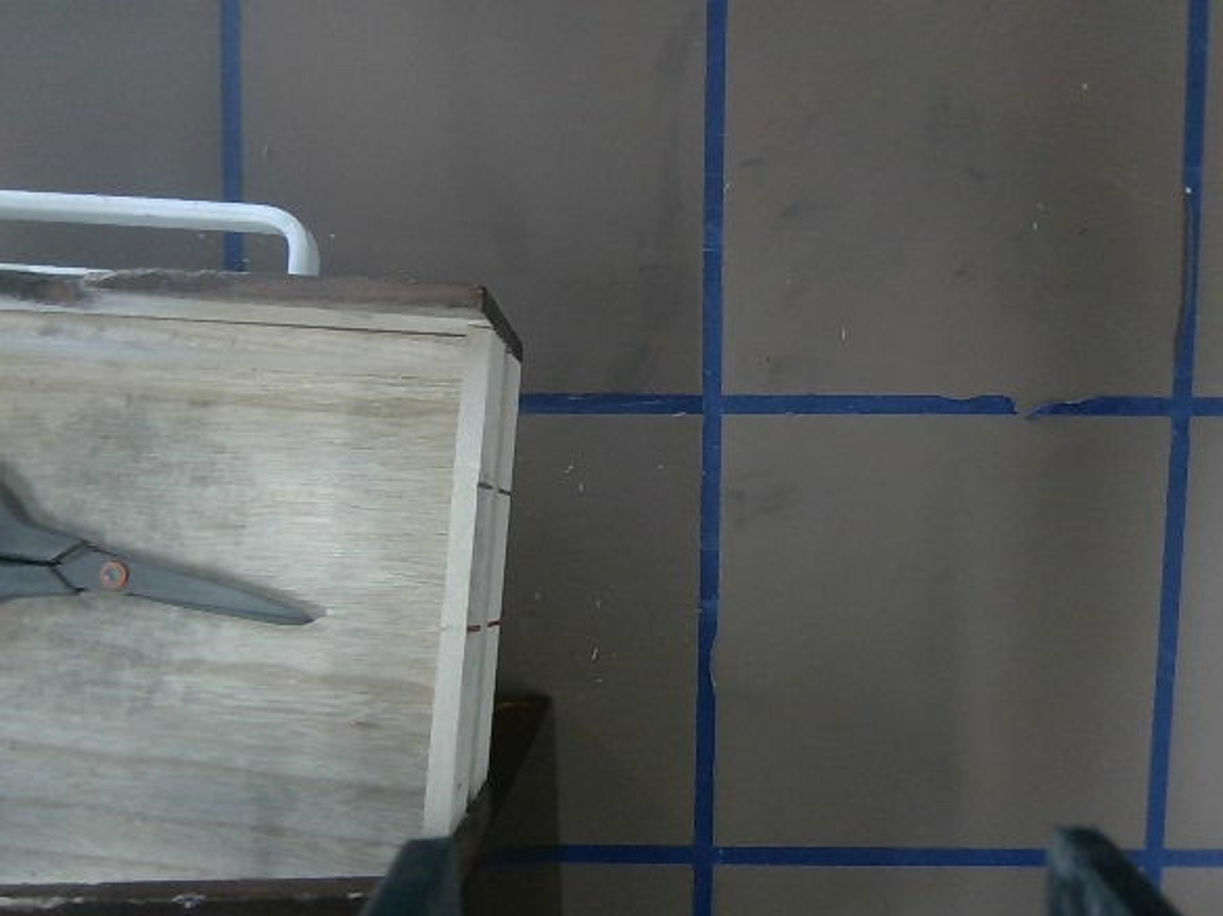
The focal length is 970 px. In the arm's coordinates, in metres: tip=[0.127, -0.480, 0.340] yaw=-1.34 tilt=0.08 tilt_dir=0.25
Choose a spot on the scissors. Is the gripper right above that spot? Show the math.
Scissors: pixel (44, 563)
Spot straight below the gripper: (705, 601)
Error right in the picture: about -0.264 m
Error up in the picture: about 0.036 m
Picture right, in the arm's axes = (cos(yaw), sin(yaw)) = (cos(-1.34), sin(-1.34)) = (0.229, -0.973)
Picture up, in the arm's axes = (-sin(yaw), cos(yaw)) = (0.973, 0.229)
Move = error right * picture right + error up * picture up = -0.264 * (0.229, -0.973) + 0.036 * (0.973, 0.229) = (-0.025, 0.265) m
Goal = tip + move = (0.127, -0.480) + (-0.025, 0.265) = (0.102, -0.215) m
Distance to move = sqrt((-0.025)^2 + 0.265^2) = 0.266 m
Lined up (within 0.02 m)? 0.266 >= 0.02, so no
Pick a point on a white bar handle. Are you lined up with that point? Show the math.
White bar handle: pixel (34, 208)
Spot straight below the gripper: (705, 601)
Error right in the picture: about -0.255 m
Error up in the picture: about 0.173 m
Picture right, in the arm's axes = (cos(yaw), sin(yaw)) = (cos(-1.34), sin(-1.34)) = (0.229, -0.973)
Picture up, in the arm's axes = (-sin(yaw), cos(yaw)) = (0.973, 0.229)
Move = error right * picture right + error up * picture up = -0.255 * (0.229, -0.973) + 0.173 * (0.973, 0.229) = (0.110, 0.288) m
Goal = tip + move = (0.127, -0.480) + (0.110, 0.288) = (0.237, -0.192) m
Distance to move = sqrt(0.110^2 + 0.288^2) = 0.308 m
Lined up (within 0.02 m)? 0.308 >= 0.02, so no
